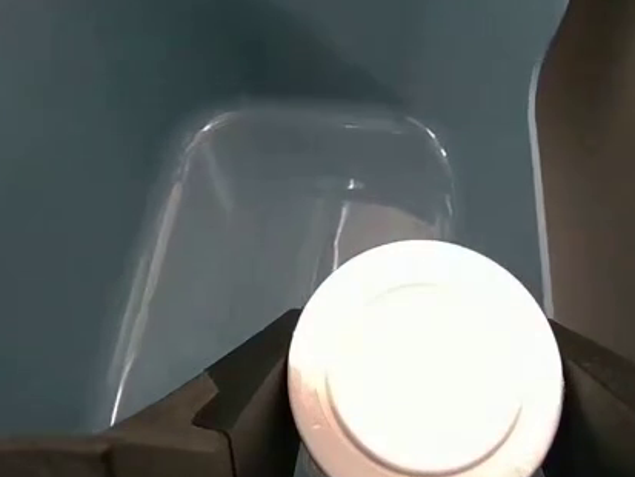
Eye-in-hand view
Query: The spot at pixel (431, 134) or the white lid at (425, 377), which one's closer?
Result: the white lid at (425, 377)
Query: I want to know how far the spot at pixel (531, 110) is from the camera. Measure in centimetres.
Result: 18.2 cm
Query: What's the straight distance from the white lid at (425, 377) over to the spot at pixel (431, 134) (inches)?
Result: 8.3 in
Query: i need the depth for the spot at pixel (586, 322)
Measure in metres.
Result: 0.224 m
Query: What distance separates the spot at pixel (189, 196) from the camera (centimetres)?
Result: 25.8 cm
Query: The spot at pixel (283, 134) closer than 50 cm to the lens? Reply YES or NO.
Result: YES
